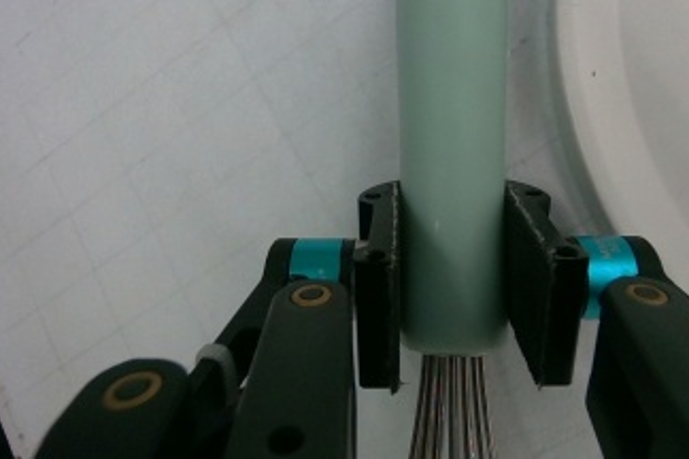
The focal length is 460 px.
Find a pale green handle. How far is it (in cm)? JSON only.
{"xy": [449, 7], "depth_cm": 8.4}
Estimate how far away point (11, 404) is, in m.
0.135
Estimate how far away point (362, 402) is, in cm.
10.3
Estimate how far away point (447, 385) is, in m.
0.089
